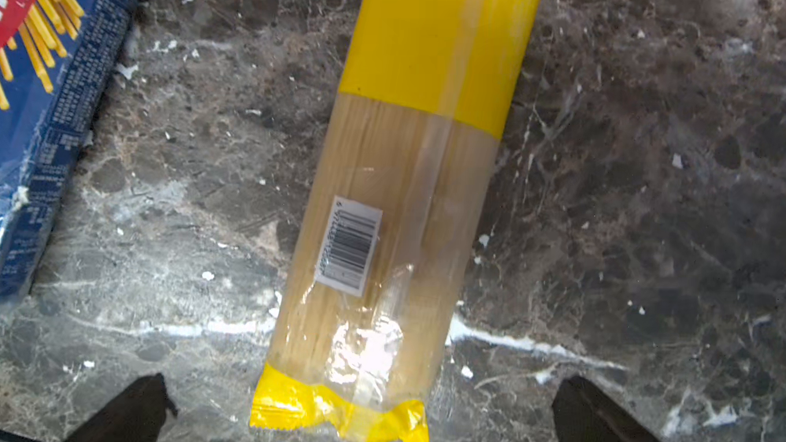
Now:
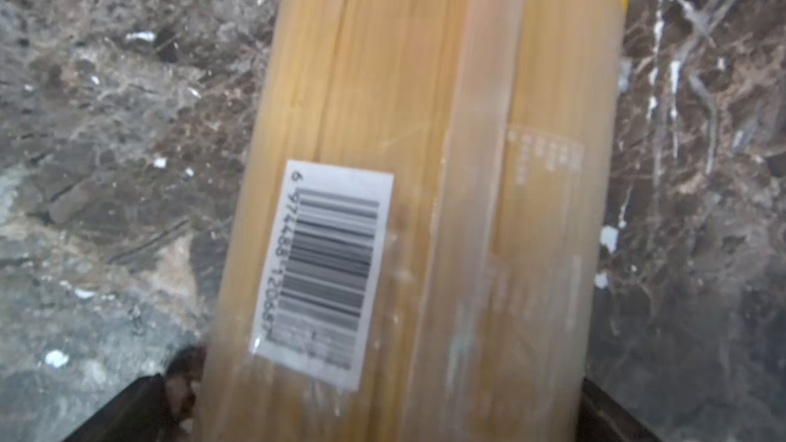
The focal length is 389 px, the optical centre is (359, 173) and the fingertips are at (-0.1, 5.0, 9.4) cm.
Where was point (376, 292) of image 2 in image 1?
[371, 259]
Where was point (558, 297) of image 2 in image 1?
[446, 267]
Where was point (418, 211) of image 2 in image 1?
[392, 228]
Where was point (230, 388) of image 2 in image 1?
[303, 293]
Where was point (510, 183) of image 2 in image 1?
[431, 220]
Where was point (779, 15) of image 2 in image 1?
[589, 134]
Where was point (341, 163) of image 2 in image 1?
[360, 201]
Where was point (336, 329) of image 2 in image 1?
[353, 272]
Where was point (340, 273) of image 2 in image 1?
[356, 250]
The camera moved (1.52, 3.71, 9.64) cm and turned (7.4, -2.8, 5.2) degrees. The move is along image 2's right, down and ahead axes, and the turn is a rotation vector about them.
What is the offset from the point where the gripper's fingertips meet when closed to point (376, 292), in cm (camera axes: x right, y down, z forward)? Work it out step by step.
Same point in image 1: (371, 259)
Lens distortion: small
Corrected for the turn = (371, 259) rotated by (-7.4, 2.8, -5.2) degrees = (401, 311)
Shift in x = 401 - 376 = 25 px
Pixels from centre = 401 - 359 = 42 px
Depth = (focal length * move right - pixels from centre * move ahead) / shift = (389 * 1.52 - 42 * 9.64) / 25 = (591.28 - 404.88) / 25 = 186.4 / 25 = 7.5 cm
Right of the camera ≈ 0.3 cm
Down from the camera ≈ 2.1 cm
Offset = (right, down, depth) - fingertips = (0.3, 2.1, 7.5) - (-0.1, 5.0, 9.4) = (0.4, -2.9, -1.9) cm
Between the fingers? no
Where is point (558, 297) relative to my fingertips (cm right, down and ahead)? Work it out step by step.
Same point in image 1: (446, 267)
Lens distortion: small
Corrected for the turn = (446, 267) rotated by (-7.4, 2.8, -5.2) degrees = (481, 314)
Shift in x = 481 - 558 = -77 px
Pixels from centre = 481 - 359 = 122 px
Depth = (focal length * move right - pixels from centre * move ahead) / shift = (389 * 1.52 - 122 * 9.64) / (-77) = (591.28 - 1176.08) / (-77) = -584.8 / (-77) = 7.6 cm
Right of the camera = (x - centre x) * depth / focal length = (558 - 359) * 7.6 / 389 = 3.9 cm
Down from the camera = (y - centre y) * depth / focal length = (297 - 173) * 7.6 / 389 = 2.4 cm
Offset = (right, down, depth) - fingertips = (3.9, 2.4, 7.6) - (-0.1, 5.0, 9.4) = (4.0, -2.6, -1.8) cm
Between the fingers? no
